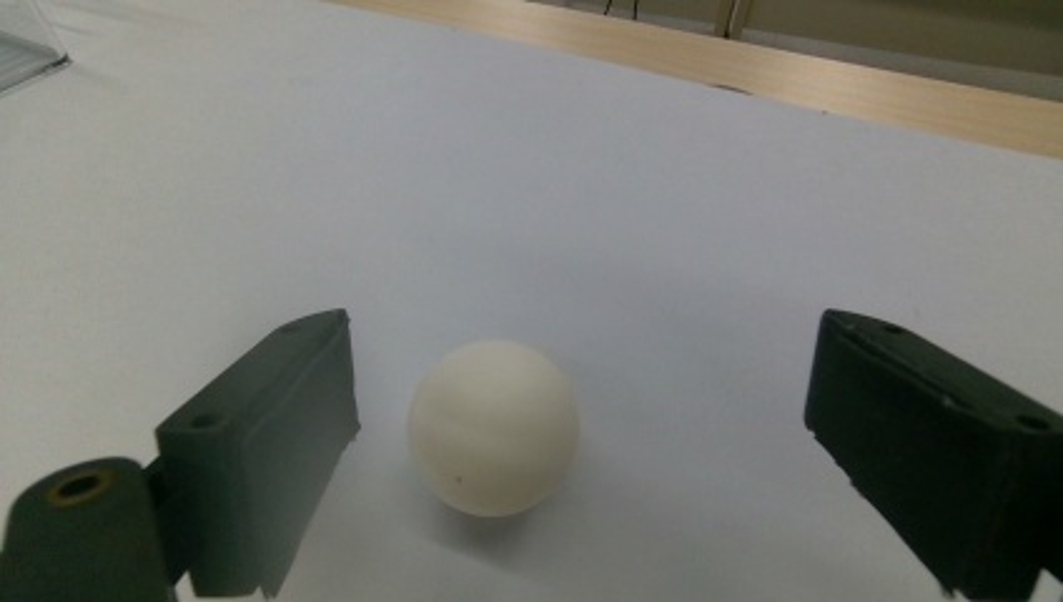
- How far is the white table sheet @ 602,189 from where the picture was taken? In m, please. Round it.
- I'd say 0.22 m.
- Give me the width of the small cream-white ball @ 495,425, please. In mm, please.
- My estimate is 38 mm.
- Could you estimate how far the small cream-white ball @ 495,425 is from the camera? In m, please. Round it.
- Around 0.11 m.
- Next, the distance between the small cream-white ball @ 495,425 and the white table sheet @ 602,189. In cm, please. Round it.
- I get 13 cm.
